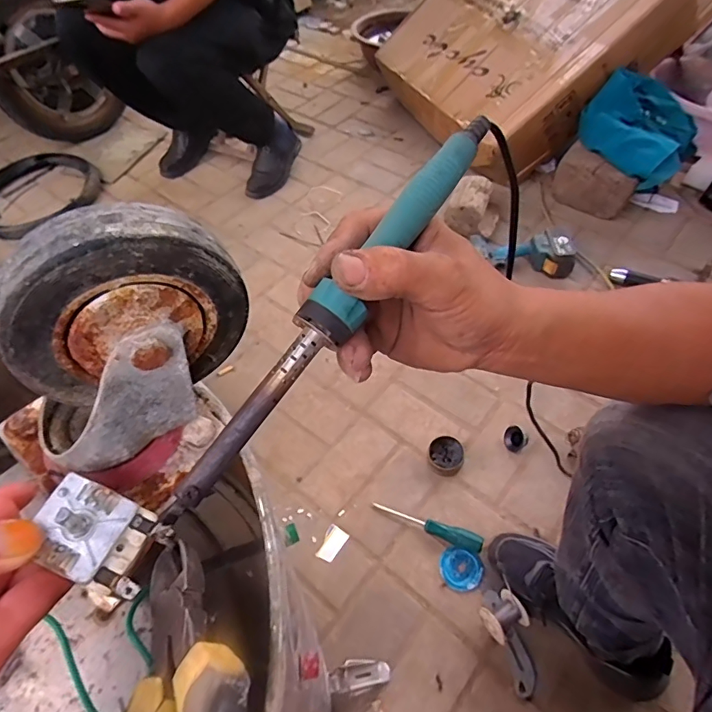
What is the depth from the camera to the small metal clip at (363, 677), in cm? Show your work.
Edge pixels: (328, 677), (390, 677)
Physical size across the view ≈ 8.8 cm
Size in pixels = 390 - 328 = 62 px
Focal length ≈ 470 px
Depth = focal length * physical size / size in pixels = 470 * 8.8 / 62 = 66.7 cm
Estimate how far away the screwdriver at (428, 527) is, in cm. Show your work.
Edge pixels: (371, 505), (483, 545)
Physical size across the view ≈ 20.0 cm
Size in pixels = sqrt((483 - 371)^2 + (545 - 505)^2) = 119 px
Depth = focal length * physical size / size in pixels = 470 * 20.0 / 119 = 79.0 cm
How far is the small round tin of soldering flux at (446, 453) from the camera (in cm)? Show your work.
Edge pixels: (446, 435), (446, 476)
Physical size across the view ≈ 7.4 cm
Size in pixels = 476 - 435 = 41 px
Depth = focal length * physical size / size in pixels = 470 * 7.4 / 41 = 84.8 cm
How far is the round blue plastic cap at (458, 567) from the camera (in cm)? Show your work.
Edge pixels: (461, 548), (461, 593)
Physical size across the view ≈ 7.2 cm
Size in pixels = 593 - 548 = 45 px
Depth = focal length * physical size / size in pixels = 470 * 7.2 / 45 = 75.2 cm
